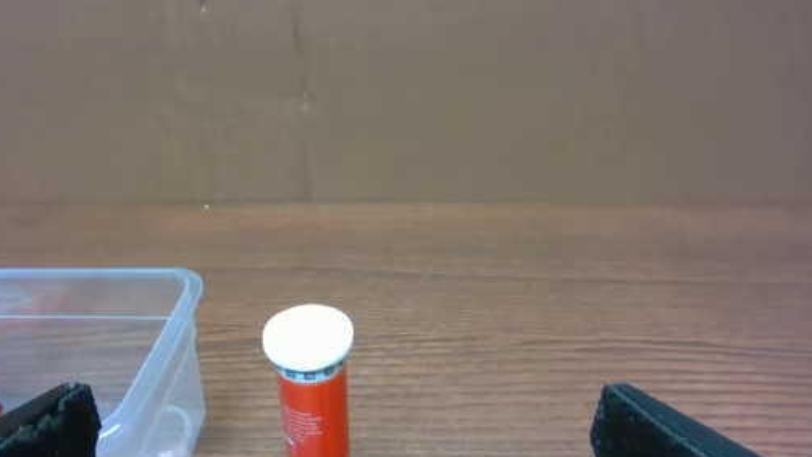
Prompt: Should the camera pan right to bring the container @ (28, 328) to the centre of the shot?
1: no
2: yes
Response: 1

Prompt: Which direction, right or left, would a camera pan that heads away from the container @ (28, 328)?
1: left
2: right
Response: 2

